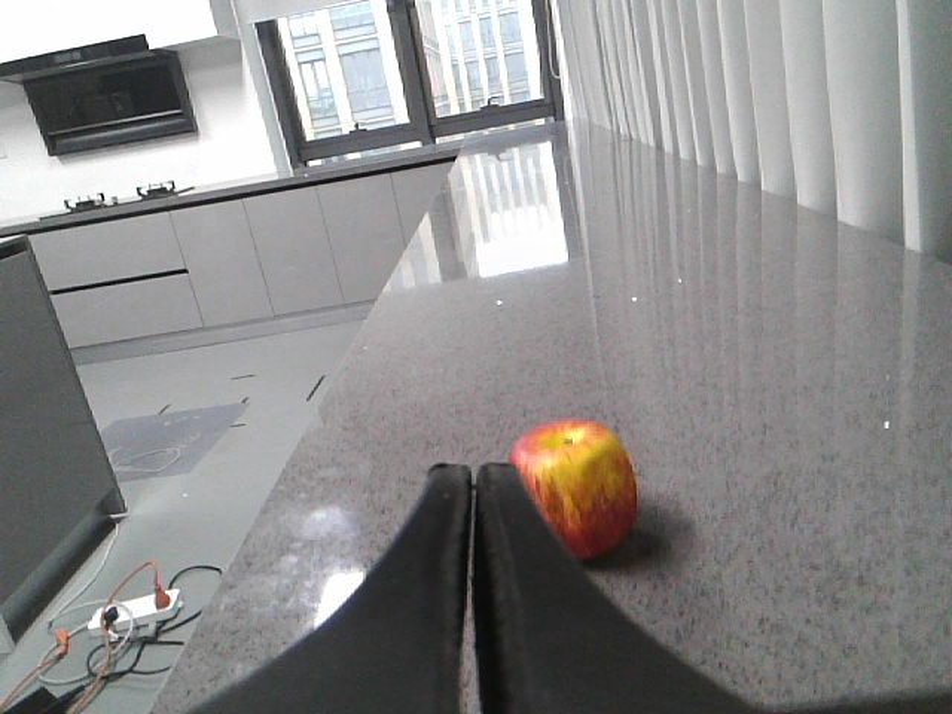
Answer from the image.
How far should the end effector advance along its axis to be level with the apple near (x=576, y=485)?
Still 9 in.
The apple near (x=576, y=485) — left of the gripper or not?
no
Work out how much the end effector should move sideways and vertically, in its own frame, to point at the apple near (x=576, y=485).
The gripper should go 2 in to the right and 6 in down.
